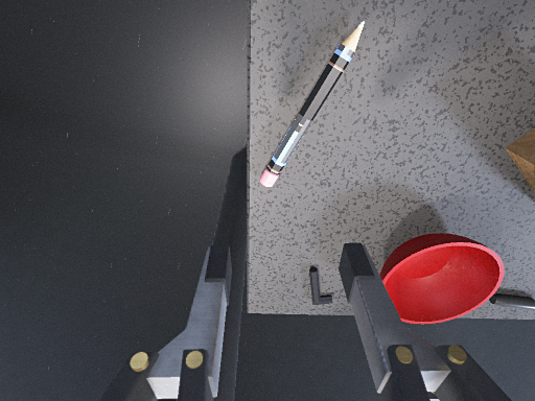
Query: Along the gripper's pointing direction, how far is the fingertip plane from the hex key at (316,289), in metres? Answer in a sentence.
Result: In the gripper's forward direction, the gap from the tips to the hex key at (316,289) measures 0.081 metres.
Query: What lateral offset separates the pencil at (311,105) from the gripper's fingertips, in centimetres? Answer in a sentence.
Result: To be in line with the pencil at (311,105), the fingertips should slide 2.0 centimetres to the right.
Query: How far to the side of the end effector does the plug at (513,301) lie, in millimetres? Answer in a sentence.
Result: Taken left-right from the claw, the plug at (513,301) is located 221 millimetres to the right.
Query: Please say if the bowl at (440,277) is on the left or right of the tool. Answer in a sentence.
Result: The bowl at (440,277) lies to the gripper's right.
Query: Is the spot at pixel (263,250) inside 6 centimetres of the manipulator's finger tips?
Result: no
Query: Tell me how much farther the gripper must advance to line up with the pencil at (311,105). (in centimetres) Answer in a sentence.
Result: The along-axis distance from the fingertips to the pencil at (311,105) works out to 8.7 centimetres.
